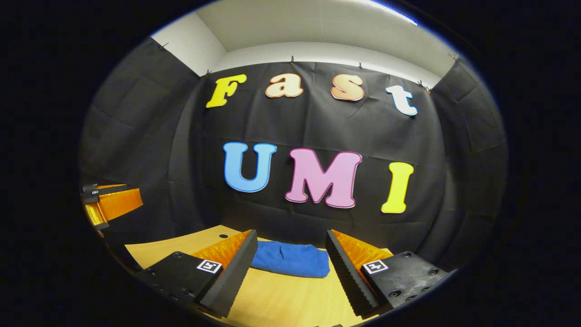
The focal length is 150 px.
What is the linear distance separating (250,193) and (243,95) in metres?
0.749

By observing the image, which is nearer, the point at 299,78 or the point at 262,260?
the point at 262,260

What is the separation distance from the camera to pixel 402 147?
2.126 feet

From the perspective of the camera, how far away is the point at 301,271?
47.2 centimetres

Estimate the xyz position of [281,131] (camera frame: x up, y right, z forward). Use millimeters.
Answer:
(228, -57, 787)

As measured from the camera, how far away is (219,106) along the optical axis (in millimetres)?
894

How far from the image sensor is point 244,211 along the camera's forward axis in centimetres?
81.7

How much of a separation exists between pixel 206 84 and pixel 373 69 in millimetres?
1411

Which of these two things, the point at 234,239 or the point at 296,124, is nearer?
the point at 234,239

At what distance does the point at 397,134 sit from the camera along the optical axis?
65.9cm

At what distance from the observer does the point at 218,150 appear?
2.831ft

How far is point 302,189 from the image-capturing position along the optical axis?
0.742m

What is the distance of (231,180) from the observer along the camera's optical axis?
819 mm

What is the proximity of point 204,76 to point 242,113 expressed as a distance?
796 mm

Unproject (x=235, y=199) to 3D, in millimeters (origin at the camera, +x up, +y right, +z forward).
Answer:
(-220, -344, 827)

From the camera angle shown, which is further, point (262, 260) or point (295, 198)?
point (295, 198)

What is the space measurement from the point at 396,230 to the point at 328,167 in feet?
2.074
